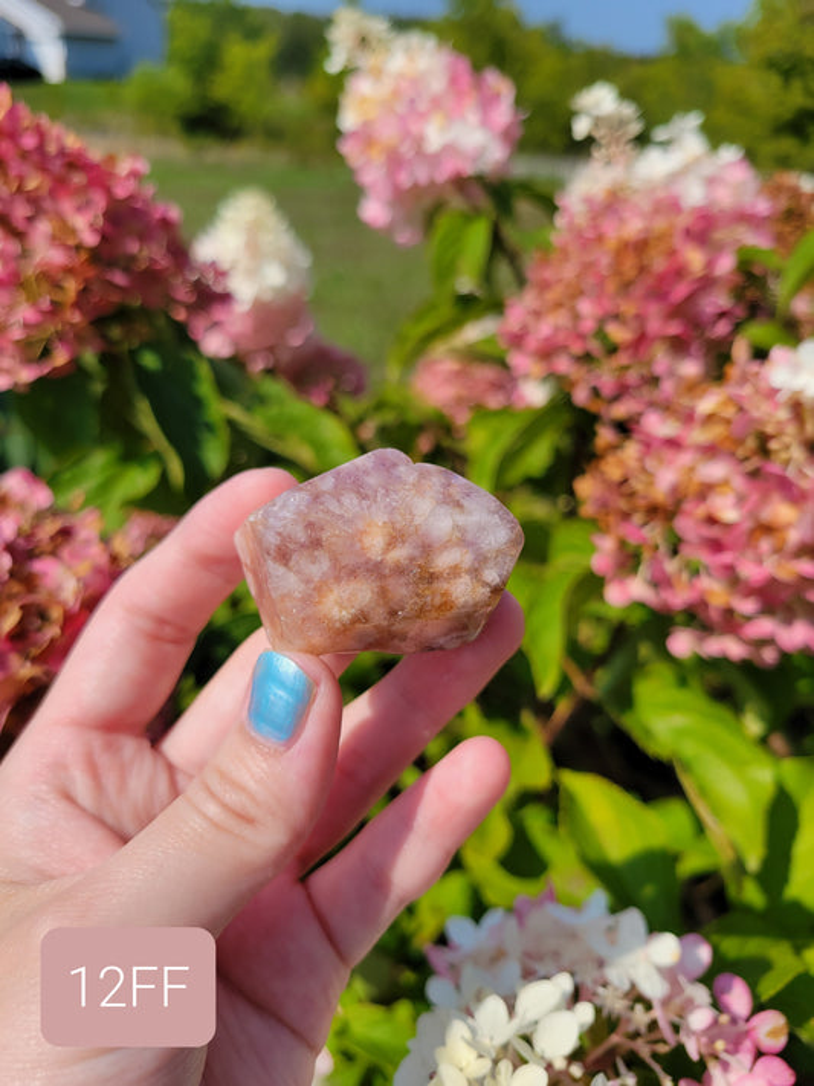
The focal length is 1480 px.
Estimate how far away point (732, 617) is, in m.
0.609
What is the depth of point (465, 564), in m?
0.479
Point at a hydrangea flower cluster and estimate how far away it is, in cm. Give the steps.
Location: (640, 271)
Endpoints: (570, 393), (710, 151)
Span in pixels = √((710 - 570)² + (393 - 151)²) = 280 px
Physical span ≈ 13.0 cm
Depth = focal length × physical span / span in pixels = 1480 × 13.0 / 280 = 68.7 cm
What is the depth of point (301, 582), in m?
0.471
